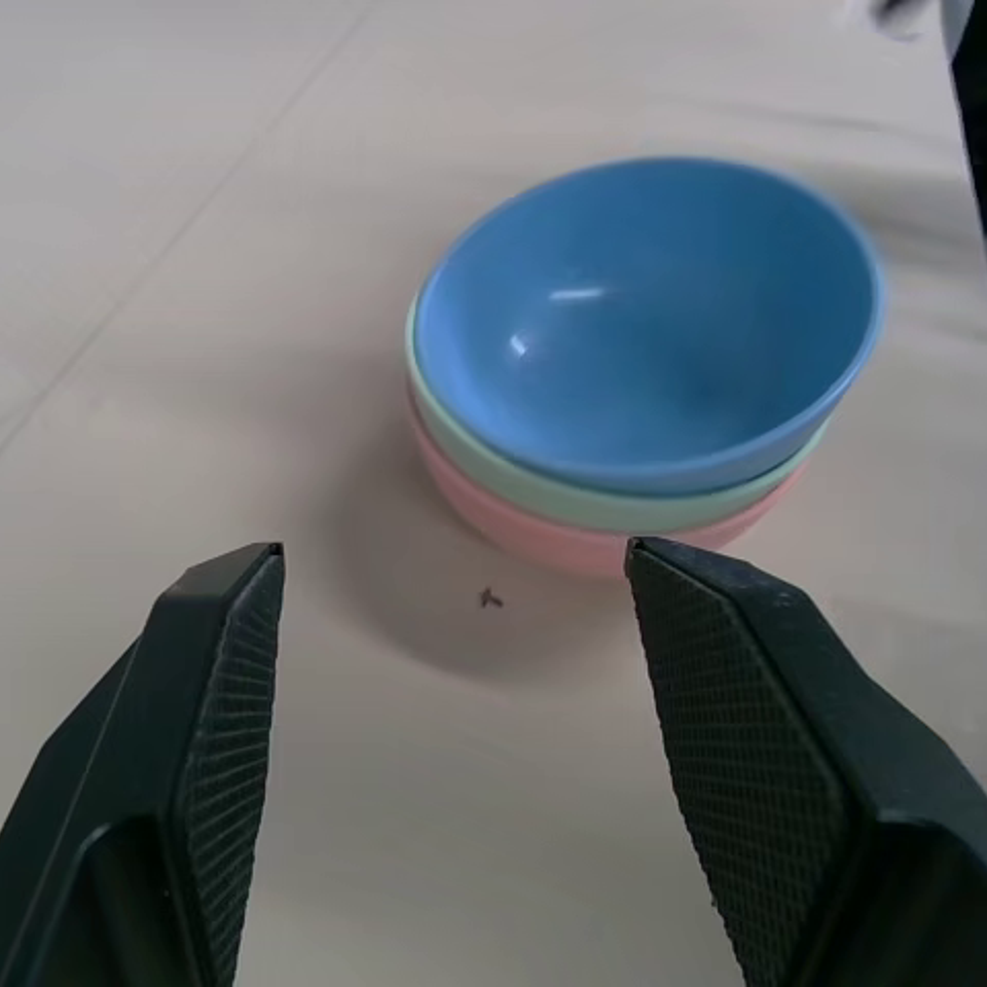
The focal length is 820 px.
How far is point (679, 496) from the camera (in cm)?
21.8
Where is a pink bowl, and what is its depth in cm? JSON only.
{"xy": [558, 545], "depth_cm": 24.1}
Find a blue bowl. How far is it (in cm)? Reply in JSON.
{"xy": [650, 327], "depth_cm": 29.6}
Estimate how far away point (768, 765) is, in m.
0.067
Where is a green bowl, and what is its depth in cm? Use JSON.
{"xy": [550, 498], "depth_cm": 22.5}
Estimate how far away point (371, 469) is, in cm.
31.1
